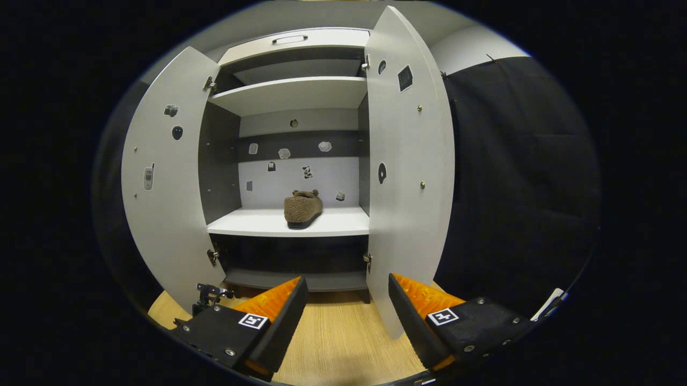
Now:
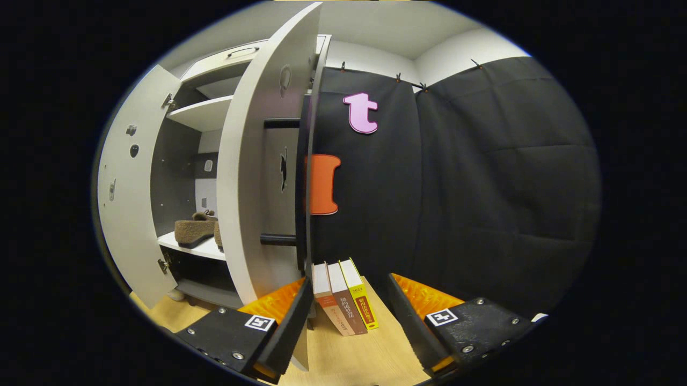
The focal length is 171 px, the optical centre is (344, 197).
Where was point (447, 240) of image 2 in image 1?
[475, 214]
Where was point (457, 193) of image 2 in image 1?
[482, 172]
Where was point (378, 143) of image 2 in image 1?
hidden
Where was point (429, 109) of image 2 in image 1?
[451, 95]
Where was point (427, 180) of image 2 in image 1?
[454, 160]
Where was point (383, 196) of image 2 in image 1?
hidden
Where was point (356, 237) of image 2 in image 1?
hidden
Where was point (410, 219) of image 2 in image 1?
hidden
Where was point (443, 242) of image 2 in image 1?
[471, 216]
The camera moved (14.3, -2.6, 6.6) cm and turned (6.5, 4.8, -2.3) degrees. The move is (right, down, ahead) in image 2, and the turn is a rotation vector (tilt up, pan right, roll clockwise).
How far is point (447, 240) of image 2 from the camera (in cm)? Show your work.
Same point in image 1: (475, 214)
Lens distortion: too large to triangulate
Depth ≈ 74.0 cm
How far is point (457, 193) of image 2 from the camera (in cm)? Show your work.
Same point in image 1: (482, 172)
Lens distortion: too large to triangulate
Depth ≈ 71.4 cm
